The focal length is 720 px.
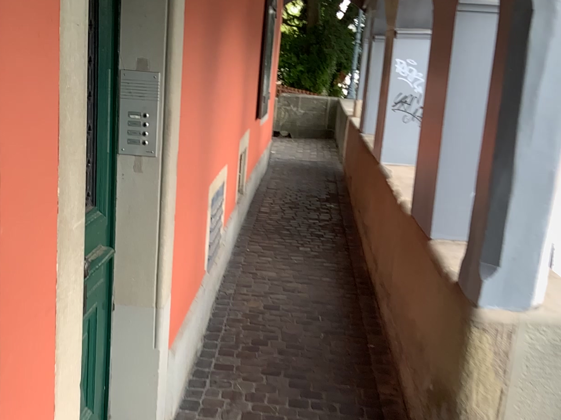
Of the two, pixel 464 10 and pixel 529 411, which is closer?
pixel 529 411

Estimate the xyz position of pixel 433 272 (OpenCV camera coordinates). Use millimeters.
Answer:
(571, 233, 2769)

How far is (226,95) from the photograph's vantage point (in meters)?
3.97

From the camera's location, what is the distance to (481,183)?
227 centimetres

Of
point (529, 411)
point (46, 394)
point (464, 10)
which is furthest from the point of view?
point (464, 10)

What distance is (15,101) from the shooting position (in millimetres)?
1019

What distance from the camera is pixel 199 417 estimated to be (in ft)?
9.44

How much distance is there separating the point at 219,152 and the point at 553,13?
2149mm

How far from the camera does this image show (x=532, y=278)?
233 centimetres

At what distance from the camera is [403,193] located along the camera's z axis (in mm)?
4152

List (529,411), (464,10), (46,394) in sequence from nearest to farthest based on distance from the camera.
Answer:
(46,394) → (529,411) → (464,10)

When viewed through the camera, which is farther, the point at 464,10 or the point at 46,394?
the point at 464,10

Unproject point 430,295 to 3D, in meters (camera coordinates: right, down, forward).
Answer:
(0.57, 0.33, 2.80)

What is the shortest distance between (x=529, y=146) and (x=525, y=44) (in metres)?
0.29

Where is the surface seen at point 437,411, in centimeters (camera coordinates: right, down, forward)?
(54, 69, 252)

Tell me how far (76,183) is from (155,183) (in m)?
1.13

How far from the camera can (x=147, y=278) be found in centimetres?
255

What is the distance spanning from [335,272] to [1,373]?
4.05 metres

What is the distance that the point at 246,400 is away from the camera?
306 cm

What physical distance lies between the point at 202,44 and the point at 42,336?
6.94ft

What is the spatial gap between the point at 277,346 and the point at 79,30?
2.56 m

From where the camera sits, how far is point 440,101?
9.95ft
